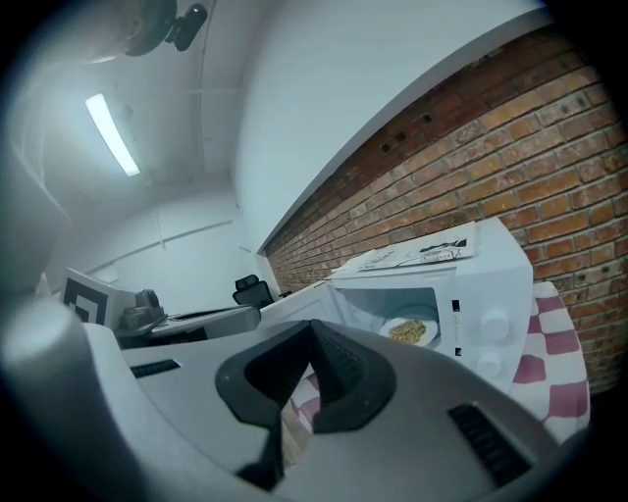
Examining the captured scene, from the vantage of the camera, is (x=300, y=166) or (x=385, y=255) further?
(x=300, y=166)

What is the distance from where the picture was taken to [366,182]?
2.024 feet

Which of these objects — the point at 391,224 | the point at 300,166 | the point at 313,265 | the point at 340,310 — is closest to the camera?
the point at 340,310

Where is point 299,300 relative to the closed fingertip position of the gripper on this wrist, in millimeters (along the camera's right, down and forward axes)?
(-35, 89, 291)

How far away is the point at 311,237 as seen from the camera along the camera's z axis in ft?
3.750

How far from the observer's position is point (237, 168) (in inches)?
71.17

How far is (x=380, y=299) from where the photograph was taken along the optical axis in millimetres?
536

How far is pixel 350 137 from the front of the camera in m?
0.452

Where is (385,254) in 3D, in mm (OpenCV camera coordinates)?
(184, 13, 367)

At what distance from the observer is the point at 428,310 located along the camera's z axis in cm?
36.4

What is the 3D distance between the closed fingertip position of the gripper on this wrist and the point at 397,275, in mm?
204

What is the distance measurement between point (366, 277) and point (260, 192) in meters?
1.367

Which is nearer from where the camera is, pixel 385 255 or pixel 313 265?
pixel 385 255

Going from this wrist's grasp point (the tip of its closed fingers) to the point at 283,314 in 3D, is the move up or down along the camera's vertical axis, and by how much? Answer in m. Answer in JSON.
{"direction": "down", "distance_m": 0.121}

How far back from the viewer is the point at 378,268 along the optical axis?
29.2 centimetres

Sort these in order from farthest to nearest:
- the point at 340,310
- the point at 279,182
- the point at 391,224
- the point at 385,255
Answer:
the point at 279,182 > the point at 391,224 > the point at 340,310 > the point at 385,255

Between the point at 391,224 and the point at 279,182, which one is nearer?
the point at 391,224

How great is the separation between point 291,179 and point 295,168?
8.7 centimetres

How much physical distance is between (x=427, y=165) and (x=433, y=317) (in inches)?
19.04

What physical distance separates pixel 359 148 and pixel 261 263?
90.87 inches

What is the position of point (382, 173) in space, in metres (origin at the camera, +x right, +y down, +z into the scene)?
(0.277, -0.316, 0.540)

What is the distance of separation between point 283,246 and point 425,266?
1598 mm

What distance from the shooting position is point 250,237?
2.362 meters

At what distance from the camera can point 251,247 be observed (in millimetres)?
2441

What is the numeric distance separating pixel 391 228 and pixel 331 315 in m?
0.437

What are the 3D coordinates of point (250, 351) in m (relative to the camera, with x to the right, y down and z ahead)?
(-0.029, 0.046, 0.056)

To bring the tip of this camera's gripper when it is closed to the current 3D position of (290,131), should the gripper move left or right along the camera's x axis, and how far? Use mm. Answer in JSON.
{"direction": "left", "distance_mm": 127}
